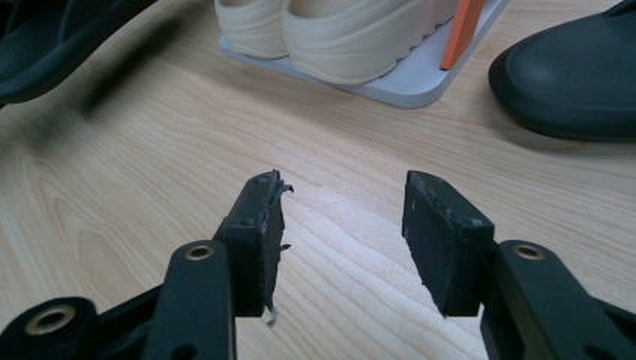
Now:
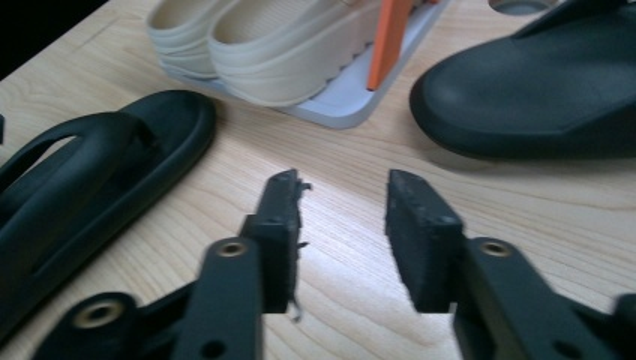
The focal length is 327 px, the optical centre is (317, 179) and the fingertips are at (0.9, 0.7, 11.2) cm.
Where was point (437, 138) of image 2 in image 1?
[519, 117]
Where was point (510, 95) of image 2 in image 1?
[605, 72]
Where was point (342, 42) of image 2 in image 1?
[416, 21]
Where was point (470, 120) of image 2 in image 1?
[560, 97]
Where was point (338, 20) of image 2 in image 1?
out of view
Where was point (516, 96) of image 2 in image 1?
[613, 73]
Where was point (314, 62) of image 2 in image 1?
[388, 39]
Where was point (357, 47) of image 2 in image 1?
[429, 28]
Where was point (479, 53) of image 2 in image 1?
[566, 30]
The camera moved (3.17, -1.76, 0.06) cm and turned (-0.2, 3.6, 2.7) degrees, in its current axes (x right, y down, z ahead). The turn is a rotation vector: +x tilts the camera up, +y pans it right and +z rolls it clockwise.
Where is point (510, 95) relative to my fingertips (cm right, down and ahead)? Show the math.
In image 1: (605, 72)
Lens distortion: small
Corrected for the turn = (605, 72) rotated by (0.2, -3.6, -2.7) degrees = (566, 64)
Shift in x = 566 − 510 = 56 px
Pixels from centre = 566 − 317 = 249 px
Depth = (focal length × move right − pixels from centre × move ahead) ÷ shift = (327 × 3.17 − 249 × 0.06) ÷ 56 = (1036.59 − 14.94) ÷ 56 = 1021.65 ÷ 56 = 18.2 cm
Right of the camera ≈ 10.9 cm
Down from the camera ≈ -4.7 cm
Offset = (right, down, depth) − fingertips = (10.9, -4.7, 18.2) − (0.9, 0.7, 11.2) = (10.0, -5.4, 7.0) cm
Between the fingers? no
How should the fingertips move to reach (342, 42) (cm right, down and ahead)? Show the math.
In image 1: (416, 21)
Lens distortion: small
Corrected for the turn = (416, 21) rotated by (0.2, -3.6, -2.7) degrees = (387, 18)
Shift in x = 387 − 342 = 45 px
Pixels from centre = 387 − 317 = 70 px
Depth = (focal length × move right − pixels from centre × move ahead) ÷ shift = (327 × 3.17 − 70 × 0.06) ÷ 45 = (1036.59 − 4.2) ÷ 45 = 1032.39 ÷ 45 = 22.9 cm
Right of the camera = (x − centre x) × depth ÷ focal length = (342 − 317) × 22.9 ÷ 327 = 1.8 cm
Down from the camera = (y − centre y) × depth ÷ focal length = (42 − 179) × 22.9 ÷ 327 = -9.6 cm
Offset = (right, down, depth) − fingertips = (1.8, -9.6, 22.9) − (0.9, 0.7, 11.2) = (0.9, -10.3, 11.7) cm
Between the fingers? no
